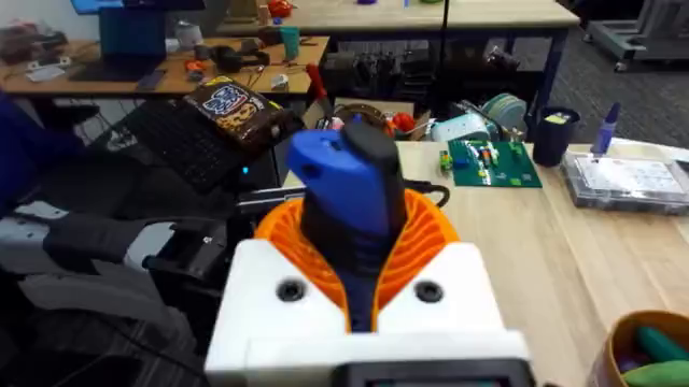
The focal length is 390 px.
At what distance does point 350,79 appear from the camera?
3.00 metres

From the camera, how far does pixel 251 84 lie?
1.55 metres

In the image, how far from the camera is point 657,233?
0.66 metres

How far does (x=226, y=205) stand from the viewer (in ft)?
7.65

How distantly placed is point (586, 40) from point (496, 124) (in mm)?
3884

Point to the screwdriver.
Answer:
(347, 185)

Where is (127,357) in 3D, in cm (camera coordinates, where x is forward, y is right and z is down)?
(157.3, -88.3, 68.2)

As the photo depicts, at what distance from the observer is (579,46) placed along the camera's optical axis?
3.92m

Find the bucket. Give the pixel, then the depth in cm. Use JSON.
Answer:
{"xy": [622, 335], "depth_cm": 44.0}

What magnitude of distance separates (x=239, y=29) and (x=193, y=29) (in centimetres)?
43.6

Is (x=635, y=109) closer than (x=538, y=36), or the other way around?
(x=538, y=36)

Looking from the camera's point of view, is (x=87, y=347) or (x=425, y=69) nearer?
(x=87, y=347)

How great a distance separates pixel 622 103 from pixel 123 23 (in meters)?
3.28

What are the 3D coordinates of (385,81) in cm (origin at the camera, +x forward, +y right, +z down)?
(310.6, 29.5, -84.2)

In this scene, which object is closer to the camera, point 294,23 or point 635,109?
point 294,23

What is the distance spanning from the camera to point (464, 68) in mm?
2344

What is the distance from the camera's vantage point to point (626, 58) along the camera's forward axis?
340.1cm

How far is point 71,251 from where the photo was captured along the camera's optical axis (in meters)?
0.39

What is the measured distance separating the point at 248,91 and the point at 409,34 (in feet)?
4.69
